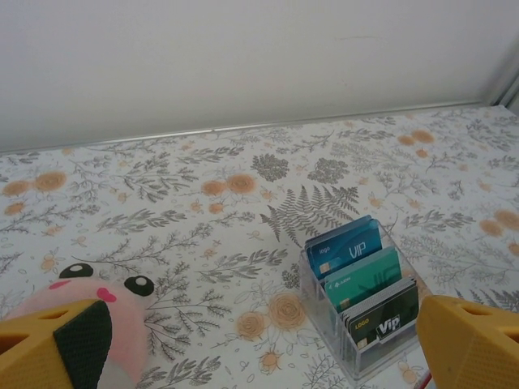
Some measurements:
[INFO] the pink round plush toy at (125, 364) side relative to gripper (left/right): left
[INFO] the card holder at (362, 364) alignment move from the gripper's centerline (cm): right 9.3 / down 18.8
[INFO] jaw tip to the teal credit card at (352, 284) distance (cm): 23.5
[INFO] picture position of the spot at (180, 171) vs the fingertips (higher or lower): higher
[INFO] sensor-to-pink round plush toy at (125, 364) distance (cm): 23.9
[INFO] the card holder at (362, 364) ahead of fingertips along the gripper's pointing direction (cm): 12.3
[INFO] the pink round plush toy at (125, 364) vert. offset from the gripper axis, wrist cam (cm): down 14.7
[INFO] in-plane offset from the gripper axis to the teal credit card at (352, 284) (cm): right 8.8 / down 13.6
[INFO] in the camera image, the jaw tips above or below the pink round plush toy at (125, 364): above
